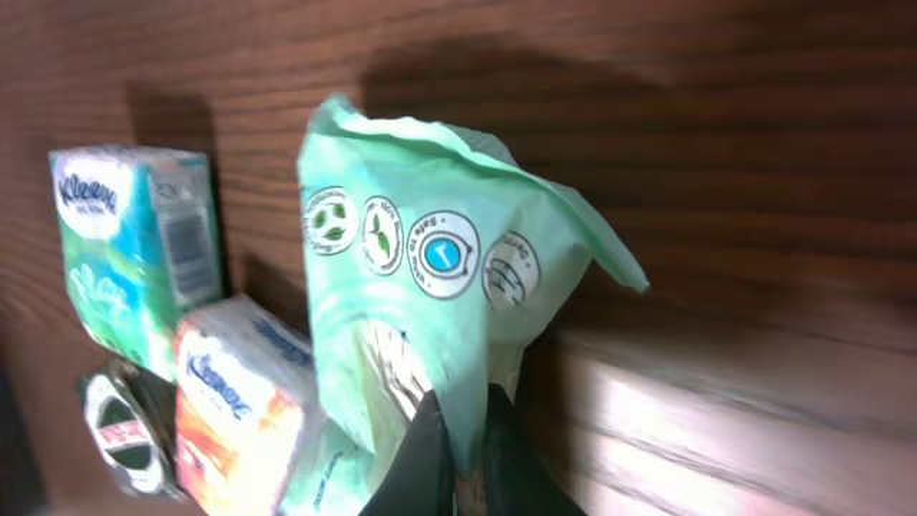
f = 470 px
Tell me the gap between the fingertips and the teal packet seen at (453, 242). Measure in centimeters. Approx. 4.0 cm
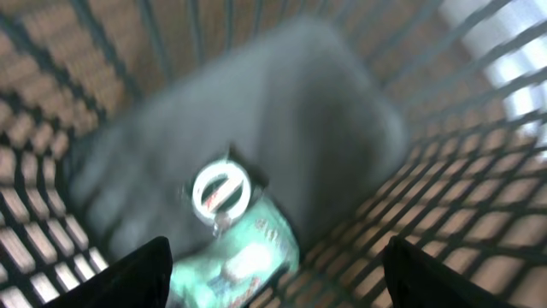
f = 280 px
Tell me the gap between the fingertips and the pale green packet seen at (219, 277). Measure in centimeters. Approx. 18.5 cm
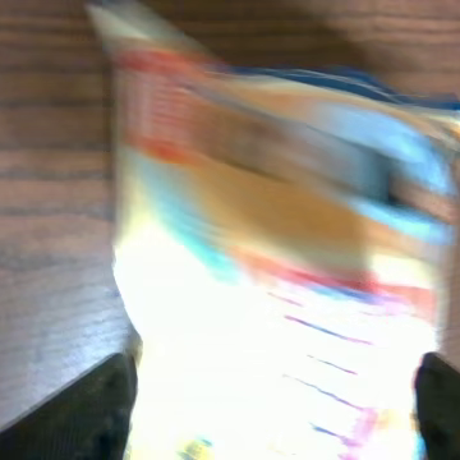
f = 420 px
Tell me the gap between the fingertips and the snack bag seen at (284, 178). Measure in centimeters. Approx. 6.3 cm
